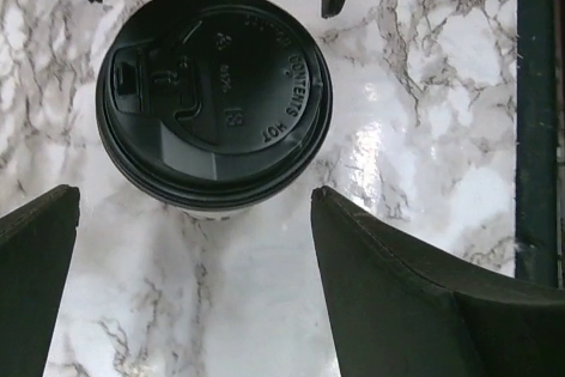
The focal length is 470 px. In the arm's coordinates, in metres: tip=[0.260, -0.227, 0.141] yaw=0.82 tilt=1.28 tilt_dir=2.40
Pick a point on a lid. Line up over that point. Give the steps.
Lid: at (213, 99)
Spot straight below the gripper: (197, 210)
Error right in the image ≈ 0.006 m
Error up in the image ≈ 0.039 m
Image right, in the arm's axes = (cos(yaw), sin(yaw)) = (cos(0.82), sin(0.82)) = (0.682, 0.731)
Image up, in the arm's axes = (-sin(yaw), cos(yaw)) = (-0.731, 0.682)
Move = error right × image right + error up × image up = 0.006 × (0.682, 0.731) + 0.039 × (-0.731, 0.682) = (-0.024, 0.031) m
New position = tip + move = (0.260, -0.227) + (-0.024, 0.031) = (0.236, -0.196) m
Distance to move = √((-0.024)² + 0.031²) = 0.039 m
Lined up before moving (within 0.02 m)? 0.039 ≥ 0.02, so no
